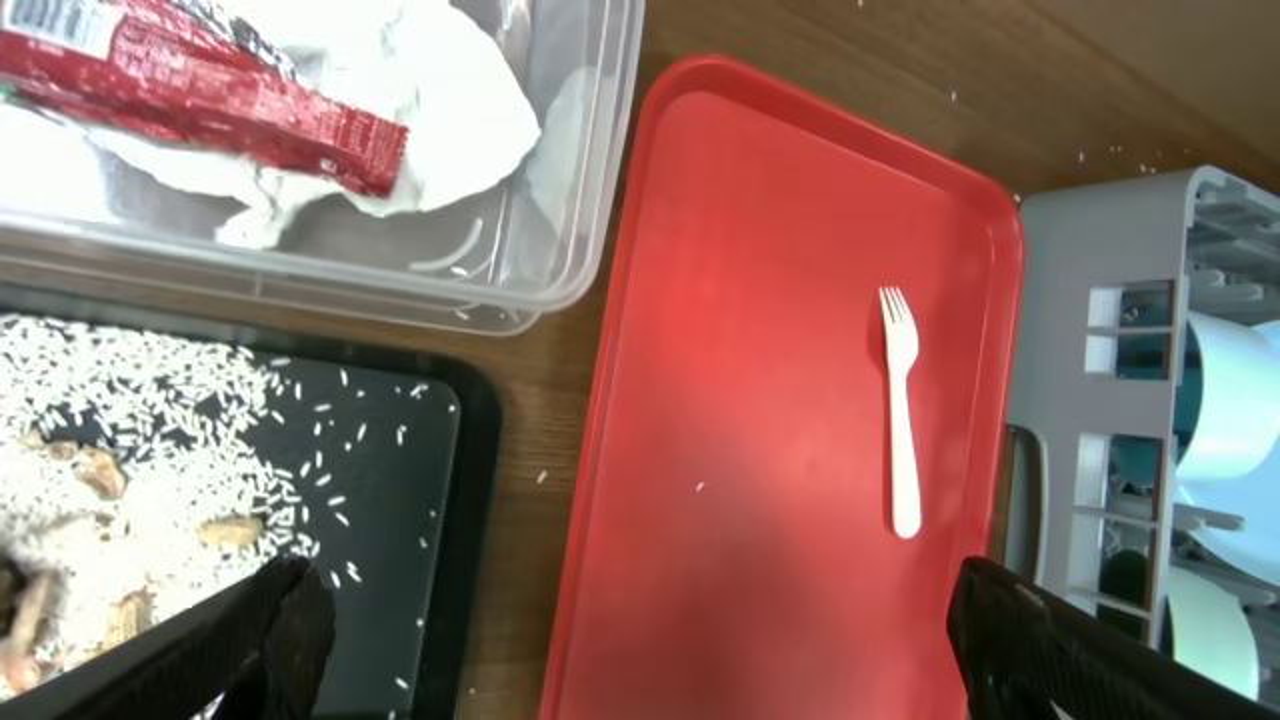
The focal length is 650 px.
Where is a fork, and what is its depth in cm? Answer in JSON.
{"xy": [901, 323], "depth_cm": 40.7}
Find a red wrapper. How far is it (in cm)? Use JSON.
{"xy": [117, 63], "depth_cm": 20.4}
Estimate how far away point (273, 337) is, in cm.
25.8
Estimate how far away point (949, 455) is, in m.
0.431
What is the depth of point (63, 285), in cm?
23.2
